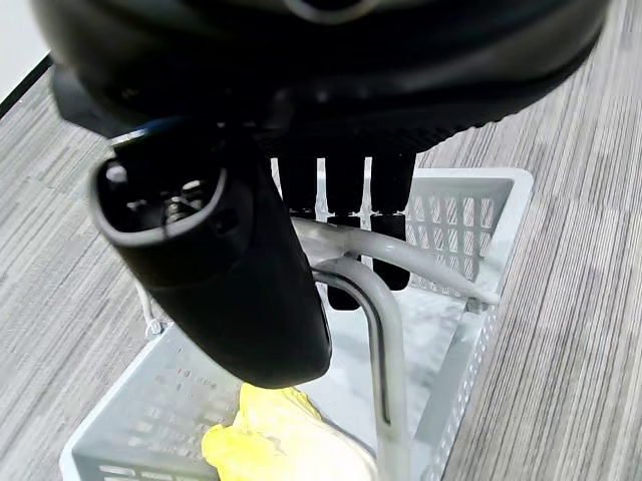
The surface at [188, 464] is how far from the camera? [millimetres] 335 mm.
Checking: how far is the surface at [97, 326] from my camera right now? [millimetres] 822 mm.
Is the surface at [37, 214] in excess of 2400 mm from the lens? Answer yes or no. No.
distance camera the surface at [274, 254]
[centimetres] 6.5 cm.
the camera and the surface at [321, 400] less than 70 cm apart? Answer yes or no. Yes.
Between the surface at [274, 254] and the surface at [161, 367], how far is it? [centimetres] 31.1 cm.
